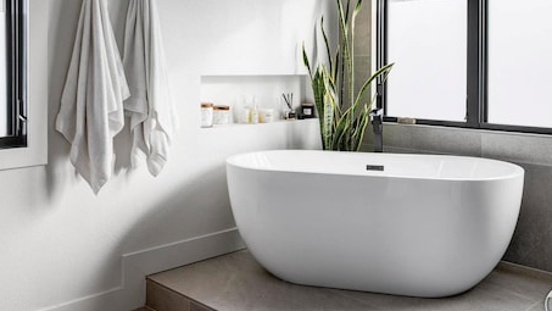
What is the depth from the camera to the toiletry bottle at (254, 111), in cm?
362.9
